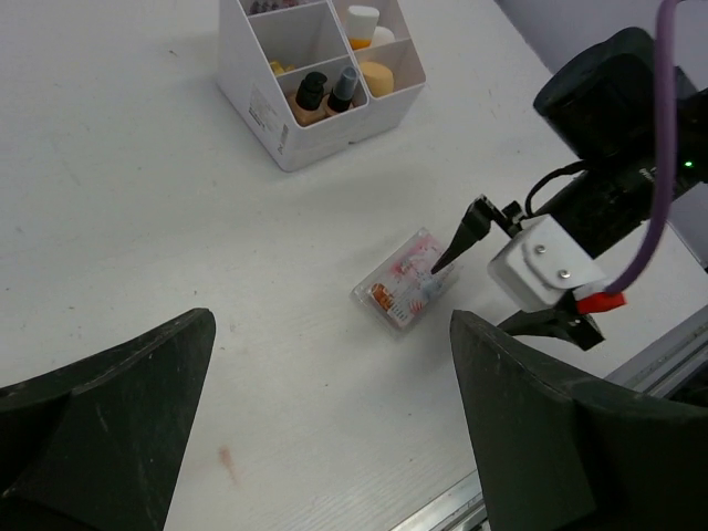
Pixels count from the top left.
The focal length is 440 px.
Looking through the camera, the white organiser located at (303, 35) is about 0.44 meters away.
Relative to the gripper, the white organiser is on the left.
